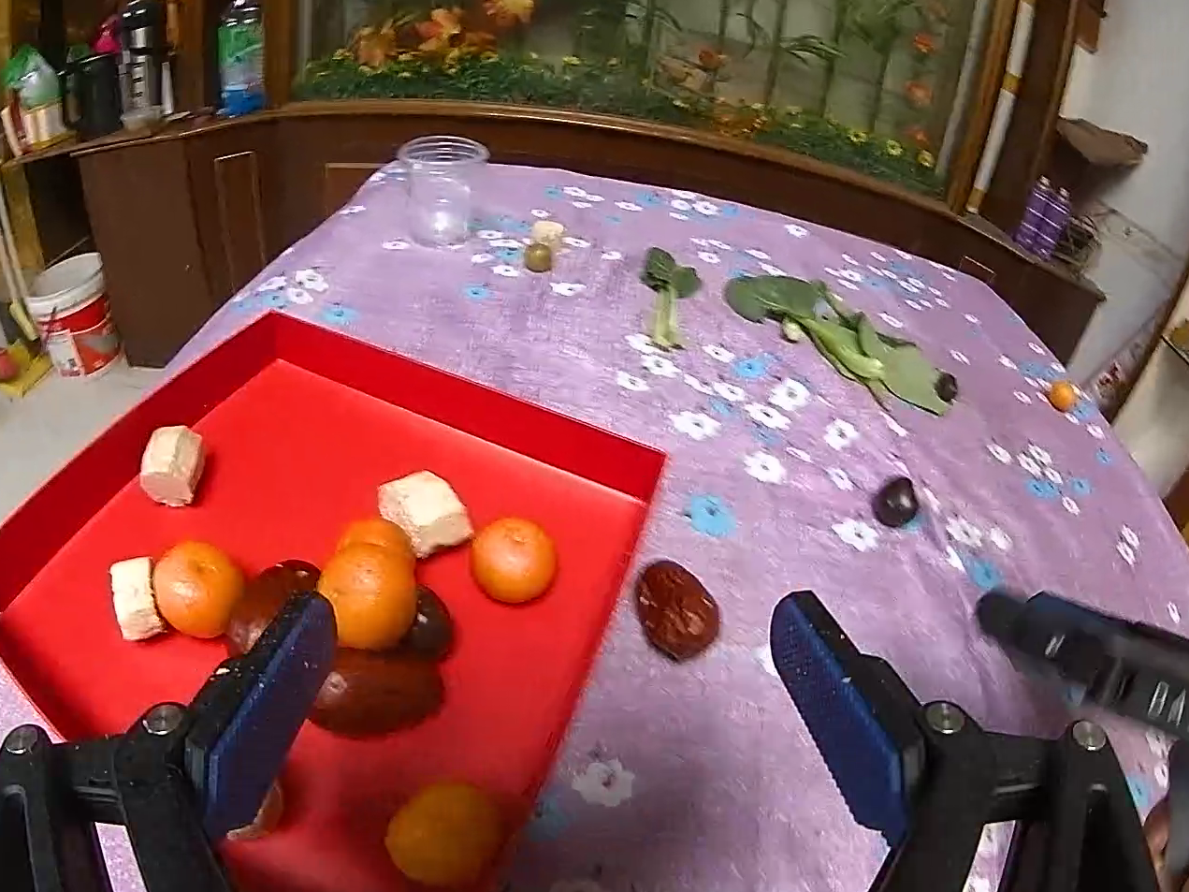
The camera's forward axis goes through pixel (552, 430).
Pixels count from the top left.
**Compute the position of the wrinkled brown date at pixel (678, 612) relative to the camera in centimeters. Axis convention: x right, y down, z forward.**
(4.7, 6.8, 20.8)

